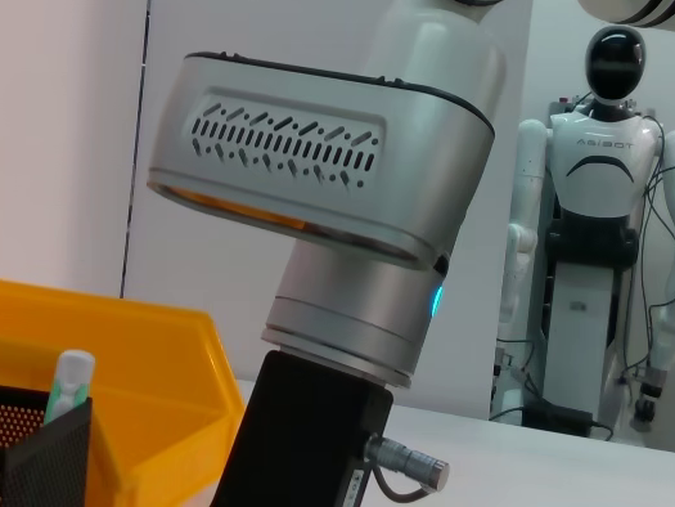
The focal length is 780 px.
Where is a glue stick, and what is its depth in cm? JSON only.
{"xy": [70, 385], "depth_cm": 33.8}
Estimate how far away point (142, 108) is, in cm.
82.3
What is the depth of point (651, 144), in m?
2.193
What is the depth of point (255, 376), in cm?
80.6
